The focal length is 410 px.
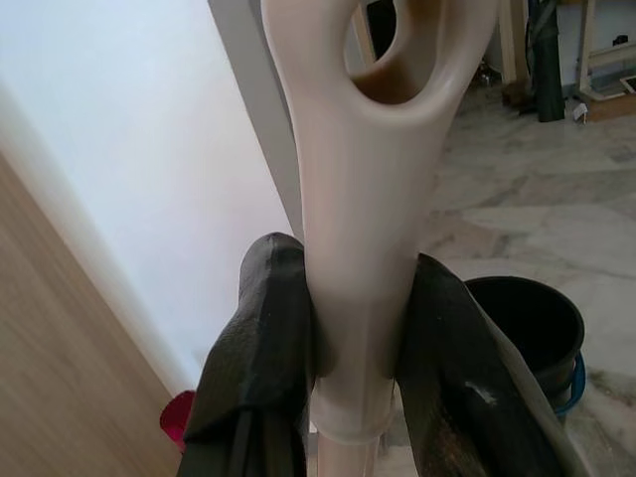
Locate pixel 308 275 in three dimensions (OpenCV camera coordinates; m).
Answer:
(-0.002, 0.007, 0.073)

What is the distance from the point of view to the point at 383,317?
7.3cm

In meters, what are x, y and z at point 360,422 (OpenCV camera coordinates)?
(0.010, 0.046, 0.098)

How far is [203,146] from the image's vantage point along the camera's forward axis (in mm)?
640

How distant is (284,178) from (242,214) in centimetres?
9.6

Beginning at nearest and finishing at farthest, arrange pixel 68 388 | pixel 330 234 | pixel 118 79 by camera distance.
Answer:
pixel 330 234
pixel 118 79
pixel 68 388

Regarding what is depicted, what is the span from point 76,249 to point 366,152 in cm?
92.0

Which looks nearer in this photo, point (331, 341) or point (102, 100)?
point (331, 341)

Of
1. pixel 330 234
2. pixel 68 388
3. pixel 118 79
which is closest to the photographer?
pixel 330 234

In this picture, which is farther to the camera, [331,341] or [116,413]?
[116,413]

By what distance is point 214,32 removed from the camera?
55.2cm

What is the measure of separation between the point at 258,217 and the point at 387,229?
0.635m

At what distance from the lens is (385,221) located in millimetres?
63

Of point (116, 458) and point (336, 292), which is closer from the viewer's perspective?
point (336, 292)

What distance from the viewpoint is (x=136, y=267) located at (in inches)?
31.95

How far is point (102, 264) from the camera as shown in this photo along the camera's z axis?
82.6 cm

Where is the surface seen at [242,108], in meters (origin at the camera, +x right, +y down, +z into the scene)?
(-0.116, -0.190, 0.600)

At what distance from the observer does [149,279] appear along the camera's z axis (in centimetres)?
81.9

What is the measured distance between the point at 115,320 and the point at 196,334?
18.8 cm

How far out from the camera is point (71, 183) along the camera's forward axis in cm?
75.2

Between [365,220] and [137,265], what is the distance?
2.752 ft

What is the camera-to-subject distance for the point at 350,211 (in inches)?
2.42

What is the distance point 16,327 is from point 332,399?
0.818m
